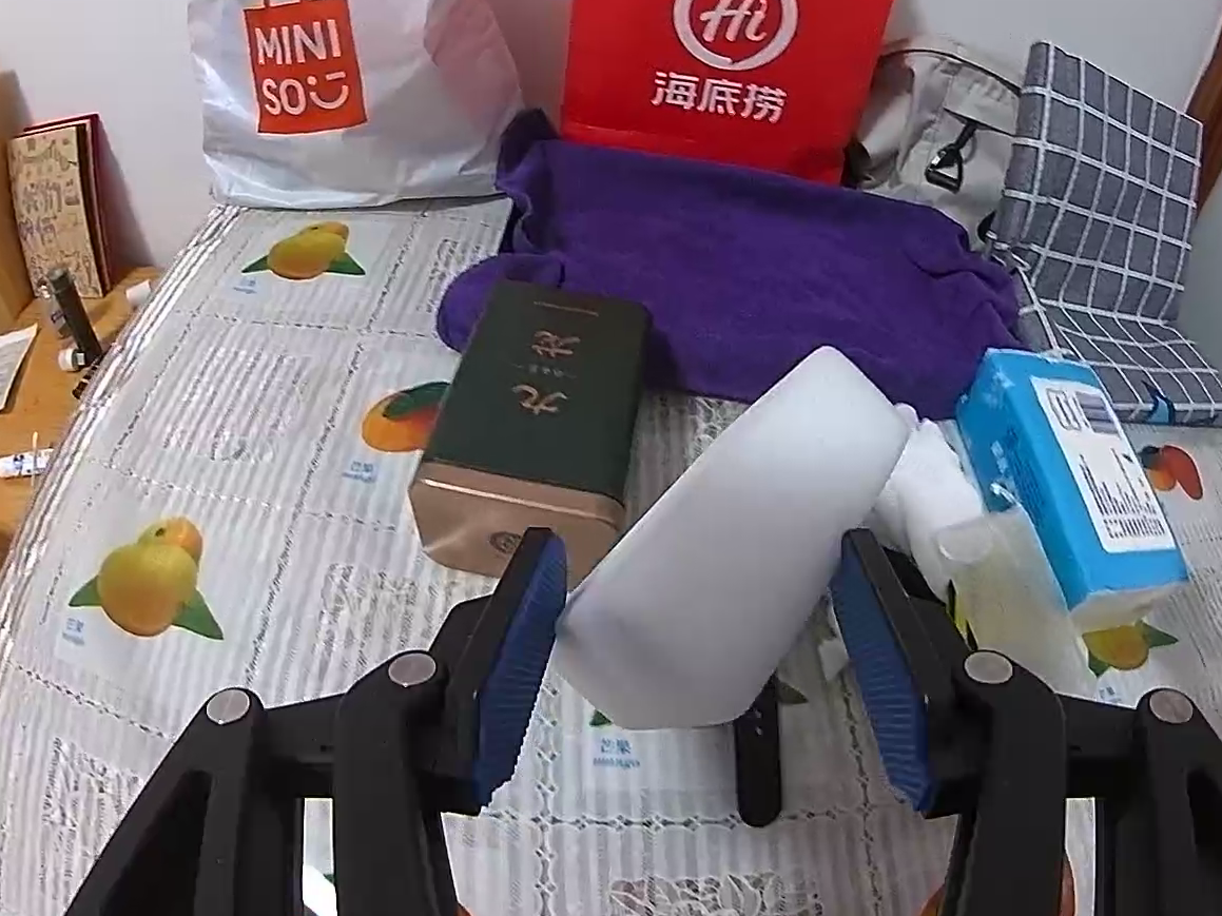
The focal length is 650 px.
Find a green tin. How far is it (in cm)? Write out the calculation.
Position in the image: (541, 417)
Edges: (438, 418), (631, 450)
Size in pixels = sqrt((631 - 438)**2 + (450 - 418)**2) = 196 px
Real size ~ 7.5 cm
Depth = focal length * real size / size in pixels = 650 * 7.5 / 196 = 24.9 cm
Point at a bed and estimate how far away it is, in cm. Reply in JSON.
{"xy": [214, 407], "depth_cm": 27.5}
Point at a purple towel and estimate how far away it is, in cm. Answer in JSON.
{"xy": [741, 291], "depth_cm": 42.2}
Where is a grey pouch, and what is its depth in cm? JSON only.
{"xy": [942, 122], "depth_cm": 48.5}
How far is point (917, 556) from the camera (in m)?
0.26
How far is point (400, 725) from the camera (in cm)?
6.2
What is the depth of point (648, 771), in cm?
21.0
